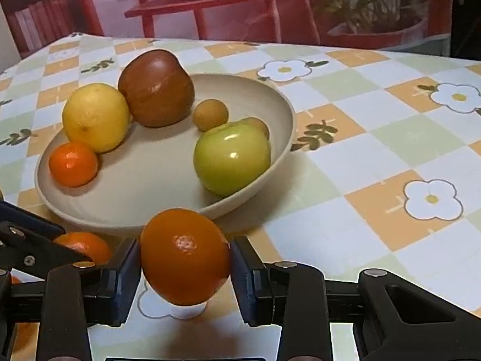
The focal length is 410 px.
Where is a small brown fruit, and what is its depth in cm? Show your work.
Position in the image: (211, 111)
Edge pixels: (193, 121), (226, 106)
Apparent size = sqrt((226 - 193)^2 + (121 - 106)^2) = 36 px
Actual size ≈ 2.8 cm
Distance from the camera = focal length * actual size / apparent size = 410 * 2.8 / 36 = 31.9 cm
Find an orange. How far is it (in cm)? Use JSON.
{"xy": [184, 251], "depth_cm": 13.7}
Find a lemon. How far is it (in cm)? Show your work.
Position in the image: (95, 116)
Edge pixels: (66, 101), (127, 130)
Apparent size = sqrt((127 - 66)^2 + (130 - 101)^2) = 68 px
Actual size ≈ 5.4 cm
Distance from the camera = focal length * actual size / apparent size = 410 * 5.4 / 68 = 32.6 cm
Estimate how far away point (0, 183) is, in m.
0.342
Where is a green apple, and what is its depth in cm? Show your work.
Position in the image: (233, 154)
Edge pixels: (197, 174), (265, 137)
Apparent size = sqrt((265 - 197)^2 + (174 - 137)^2) = 77 px
Actual size ≈ 4.7 cm
Distance from the camera = focal length * actual size / apparent size = 410 * 4.7 / 77 = 25.0 cm
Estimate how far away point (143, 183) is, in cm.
29.1
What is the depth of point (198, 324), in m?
0.190
